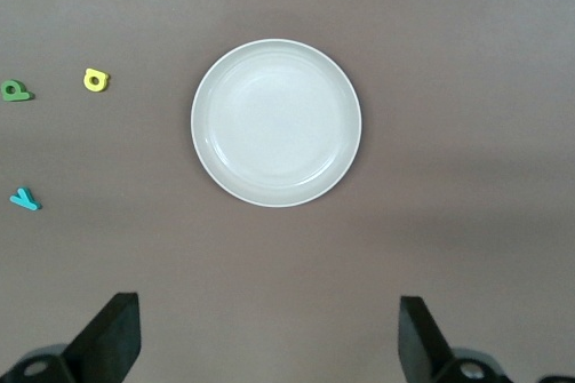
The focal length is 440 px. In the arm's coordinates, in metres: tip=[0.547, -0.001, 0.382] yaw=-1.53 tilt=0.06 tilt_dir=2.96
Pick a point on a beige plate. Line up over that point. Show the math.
Beige plate: pixel (276, 124)
Spot straight below the gripper: (294, 138)
Error right in the image ≈ -0.022 m
Error up in the image ≈ 0.018 m
Image right, in the arm's axes = (cos(yaw), sin(yaw)) = (cos(-1.53), sin(-1.53)) = (0.041, -0.999)
Image up, in the arm's axes = (-sin(yaw), cos(yaw)) = (0.999, 0.041)
Move = error right × image right + error up × image up = -0.022 × (0.041, -0.999) + 0.018 × (0.999, 0.041) = (0.017, 0.023) m
Target = tip + move = (0.547, -0.001) + (0.017, 0.023) = (0.564, 0.022) m
Length of the move = √(0.017² + 0.023²) = 0.029 m
Lined up before moving (within 0.02 m)? 0.029 ≥ 0.02, so no
